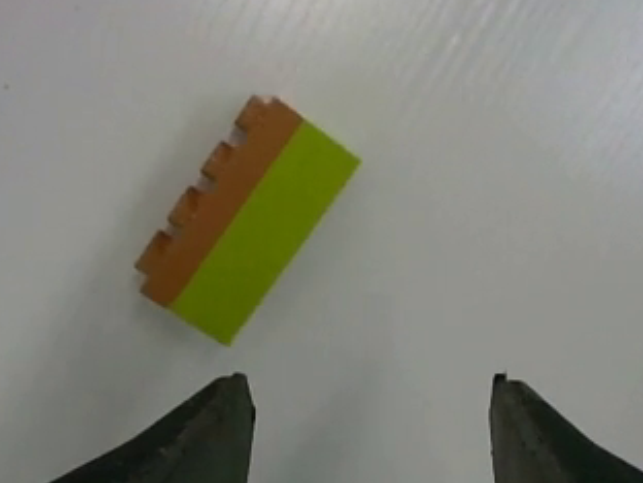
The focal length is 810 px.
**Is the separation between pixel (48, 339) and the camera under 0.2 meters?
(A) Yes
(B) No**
(B) No

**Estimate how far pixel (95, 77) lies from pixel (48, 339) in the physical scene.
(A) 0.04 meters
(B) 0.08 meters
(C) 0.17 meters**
(B) 0.08 meters

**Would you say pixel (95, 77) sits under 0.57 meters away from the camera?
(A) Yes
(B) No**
(A) Yes

